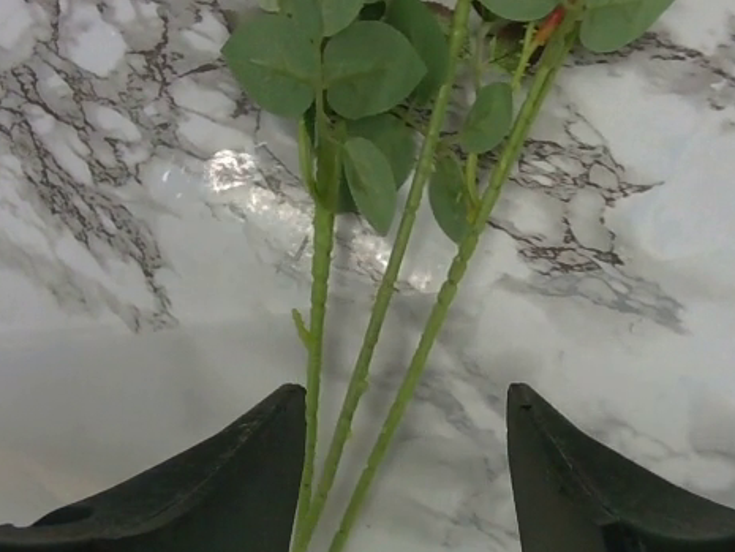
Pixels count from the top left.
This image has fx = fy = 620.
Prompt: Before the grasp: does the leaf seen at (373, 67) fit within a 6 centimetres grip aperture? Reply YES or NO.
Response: YES

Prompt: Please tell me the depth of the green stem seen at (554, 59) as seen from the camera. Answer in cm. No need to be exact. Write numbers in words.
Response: Twenty-one centimetres

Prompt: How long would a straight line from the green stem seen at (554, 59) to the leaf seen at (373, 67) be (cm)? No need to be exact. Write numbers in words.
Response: Six centimetres

